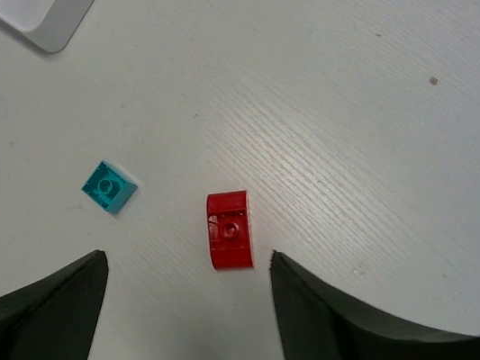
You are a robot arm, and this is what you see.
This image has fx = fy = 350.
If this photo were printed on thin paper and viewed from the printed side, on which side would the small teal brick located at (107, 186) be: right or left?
left
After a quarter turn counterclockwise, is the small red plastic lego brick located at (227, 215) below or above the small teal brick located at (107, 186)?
above
